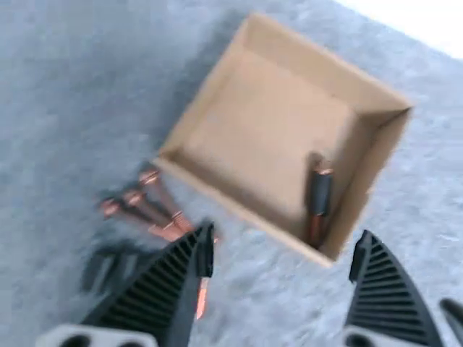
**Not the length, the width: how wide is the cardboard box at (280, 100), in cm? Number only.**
15.4

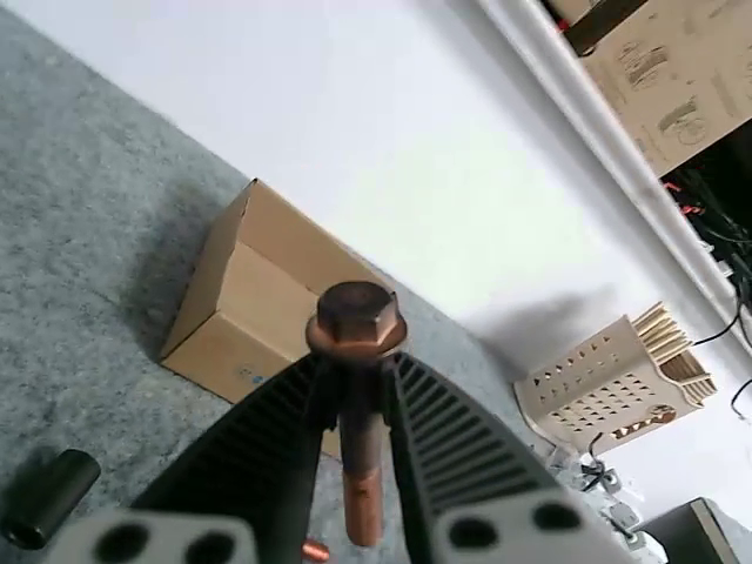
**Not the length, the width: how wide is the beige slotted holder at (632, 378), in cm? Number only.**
13.0

